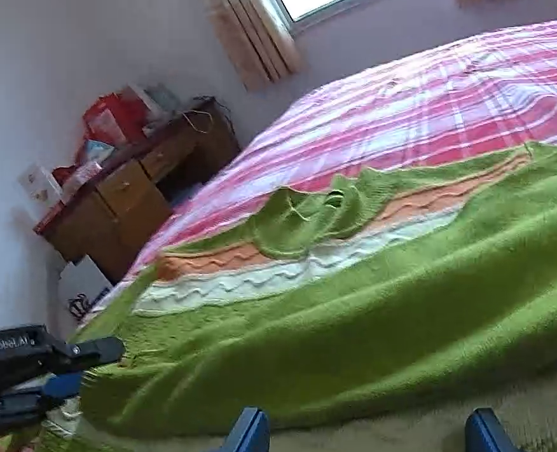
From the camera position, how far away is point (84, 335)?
0.39 m

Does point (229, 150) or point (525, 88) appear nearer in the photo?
point (525, 88)

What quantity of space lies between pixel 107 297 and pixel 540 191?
45.7cm

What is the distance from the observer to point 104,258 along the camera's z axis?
1.74 metres

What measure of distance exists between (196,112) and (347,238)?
7.002ft

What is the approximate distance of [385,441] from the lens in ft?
0.38

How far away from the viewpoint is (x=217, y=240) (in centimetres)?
38.1

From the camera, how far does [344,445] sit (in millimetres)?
124

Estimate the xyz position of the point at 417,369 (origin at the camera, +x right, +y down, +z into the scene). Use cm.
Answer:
(4.9, 5.1, 12.7)

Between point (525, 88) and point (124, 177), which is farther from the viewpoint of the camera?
point (124, 177)

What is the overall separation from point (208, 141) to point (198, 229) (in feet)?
6.15

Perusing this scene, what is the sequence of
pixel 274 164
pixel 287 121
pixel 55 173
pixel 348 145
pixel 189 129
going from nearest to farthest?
pixel 348 145 → pixel 274 164 → pixel 287 121 → pixel 55 173 → pixel 189 129

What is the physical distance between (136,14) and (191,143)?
111.5 cm

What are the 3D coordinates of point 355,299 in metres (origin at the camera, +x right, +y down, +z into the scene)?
(0.031, 0.029, 0.152)

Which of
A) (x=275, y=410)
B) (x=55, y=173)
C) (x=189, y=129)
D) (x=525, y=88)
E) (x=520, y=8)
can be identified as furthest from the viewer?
(x=189, y=129)

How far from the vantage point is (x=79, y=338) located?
0.39m

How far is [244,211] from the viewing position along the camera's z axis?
43.6 centimetres

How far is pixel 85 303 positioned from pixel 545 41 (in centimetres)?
204.4

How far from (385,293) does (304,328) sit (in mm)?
37

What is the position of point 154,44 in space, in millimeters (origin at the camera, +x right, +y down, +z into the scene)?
(-860, -1224, 2311)

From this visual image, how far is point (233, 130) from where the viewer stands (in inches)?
97.20

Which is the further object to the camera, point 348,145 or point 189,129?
point 189,129

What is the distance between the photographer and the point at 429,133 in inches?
14.82
